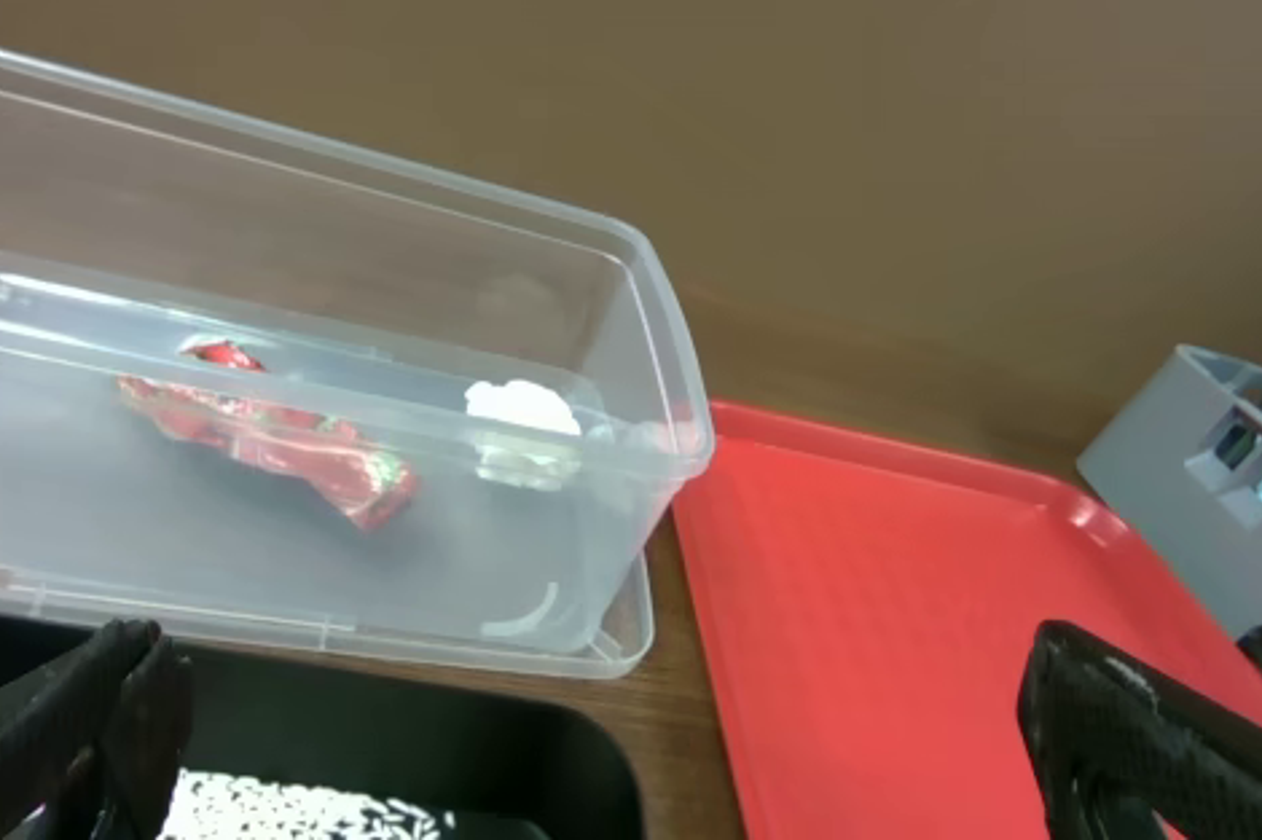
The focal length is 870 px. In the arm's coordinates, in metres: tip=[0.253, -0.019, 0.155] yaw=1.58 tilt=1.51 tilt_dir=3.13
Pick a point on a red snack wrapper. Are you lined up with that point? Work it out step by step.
Red snack wrapper: at (277, 438)
Going straight down, the gripper lands: below the image
Gap right in the image ≈ -0.064 m
Gap up in the image ≈ 0.127 m
Image right, in the arm's axes = (cos(yaw), sin(yaw)) = (cos(1.58), sin(1.58)) = (-0.009, 1.000)
Image up, in the arm's axes = (-sin(yaw), cos(yaw)) = (-1.000, -0.009)
Move = gap right × image right + gap up × image up = -0.064 × (-0.009, 1.000) + 0.127 × (-1.000, -0.009) = (-0.126, -0.065) m
New position = tip + move = (0.253, -0.019) + (-0.126, -0.065) = (0.127, -0.084) m
Length of the move = √((-0.126)² + (-0.065)²) = 0.142 m
Lined up (within 0.02 m)? 0.142 ≥ 0.02, so no
